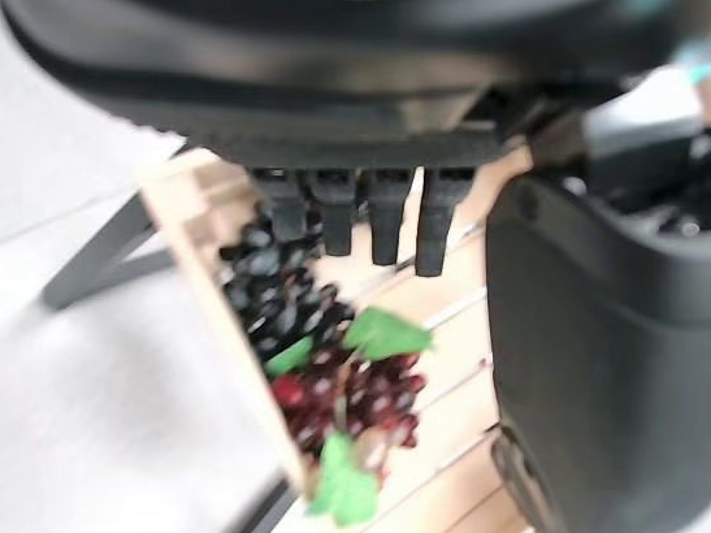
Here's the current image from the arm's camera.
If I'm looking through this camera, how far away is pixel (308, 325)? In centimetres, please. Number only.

30.0

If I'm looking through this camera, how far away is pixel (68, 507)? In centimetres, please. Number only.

44.9

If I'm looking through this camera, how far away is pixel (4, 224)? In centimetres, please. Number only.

50.3

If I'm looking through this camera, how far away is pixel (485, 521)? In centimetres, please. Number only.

38.0

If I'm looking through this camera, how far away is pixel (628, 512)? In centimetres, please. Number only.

6.5

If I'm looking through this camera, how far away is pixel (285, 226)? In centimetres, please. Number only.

13.9

